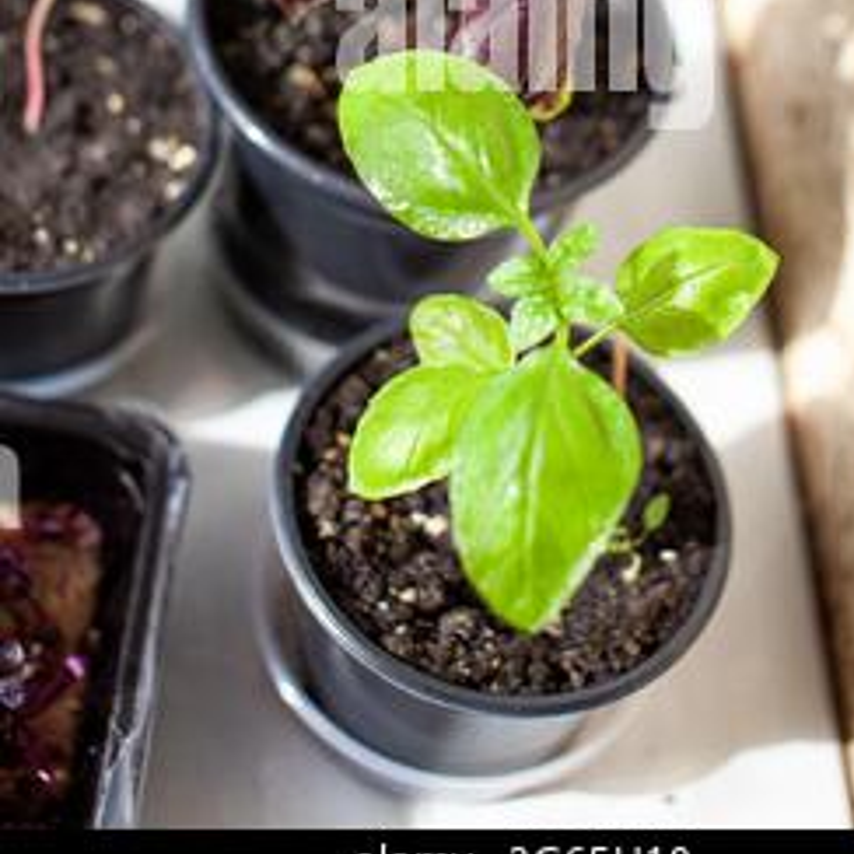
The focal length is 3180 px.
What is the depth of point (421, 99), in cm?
58.2
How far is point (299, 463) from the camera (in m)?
0.665
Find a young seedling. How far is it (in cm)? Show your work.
Pixel: (530, 362)
Opposite edges: (460, 61), (558, 614)
Span in pixels = √((558 − 460)² + (614 − 61)²) = 562 px
Actual span ≈ 10.3 cm
Depth = focal length × actual span / span in pixels = 3180 × 10.3 / 562 = 58.3 cm
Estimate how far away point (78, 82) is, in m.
0.723
